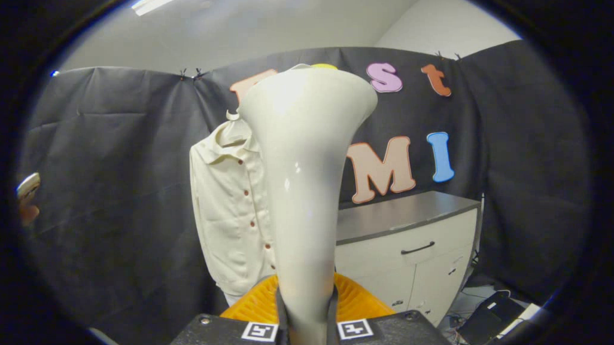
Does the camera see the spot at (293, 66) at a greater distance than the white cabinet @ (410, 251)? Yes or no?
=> Yes.
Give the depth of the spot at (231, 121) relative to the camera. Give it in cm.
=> 58 centimetres.
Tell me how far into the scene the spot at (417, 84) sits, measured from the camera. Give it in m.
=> 0.88 metres.
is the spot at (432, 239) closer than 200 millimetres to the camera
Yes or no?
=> No.
